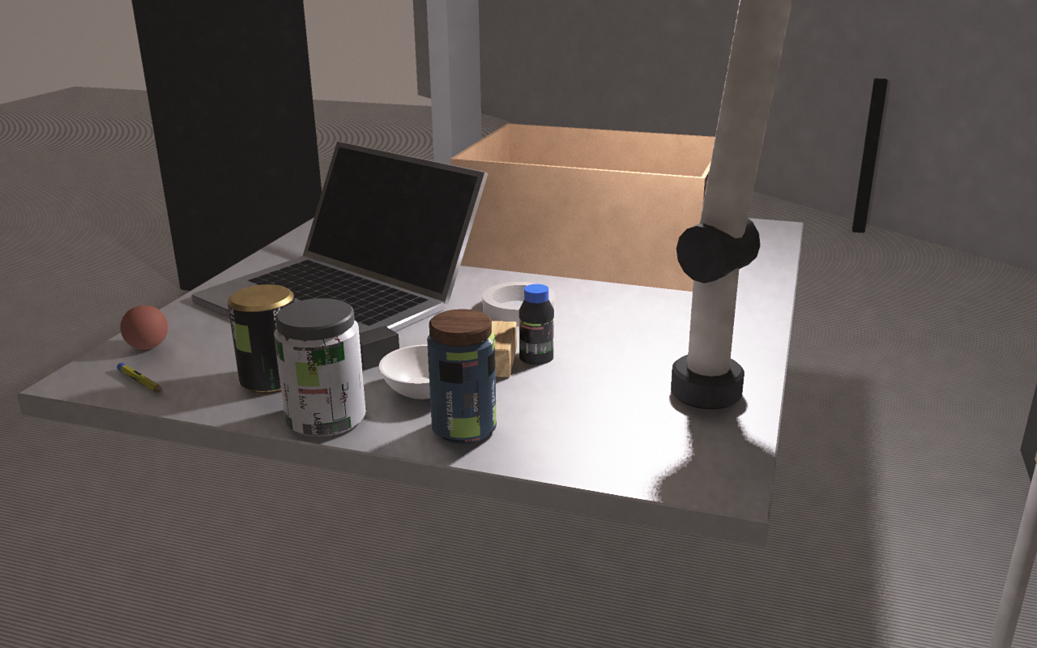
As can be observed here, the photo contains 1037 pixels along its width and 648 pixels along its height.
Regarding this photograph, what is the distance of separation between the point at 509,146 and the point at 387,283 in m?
0.41

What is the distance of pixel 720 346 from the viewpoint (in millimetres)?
1024

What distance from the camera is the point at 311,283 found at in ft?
4.47

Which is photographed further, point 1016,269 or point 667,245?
point 1016,269

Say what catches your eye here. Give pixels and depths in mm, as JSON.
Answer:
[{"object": "laptop", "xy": [377, 239], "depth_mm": 1389}]

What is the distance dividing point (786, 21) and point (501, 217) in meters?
0.61

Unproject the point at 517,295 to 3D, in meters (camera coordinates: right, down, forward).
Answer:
(-0.002, -0.041, 1.328)

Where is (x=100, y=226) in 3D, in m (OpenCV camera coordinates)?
(-1.647, -0.384, 3.661)

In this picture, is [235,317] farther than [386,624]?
No

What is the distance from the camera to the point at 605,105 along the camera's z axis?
15.356 feet

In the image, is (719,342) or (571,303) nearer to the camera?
(719,342)

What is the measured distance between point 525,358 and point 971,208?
2666 millimetres

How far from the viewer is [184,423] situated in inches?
40.34

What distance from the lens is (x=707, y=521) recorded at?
2.852 feet

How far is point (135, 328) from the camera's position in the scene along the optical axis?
1159 millimetres

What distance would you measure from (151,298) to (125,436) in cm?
88.8

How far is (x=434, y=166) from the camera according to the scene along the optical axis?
1348 millimetres

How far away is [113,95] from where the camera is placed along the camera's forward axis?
623.1cm
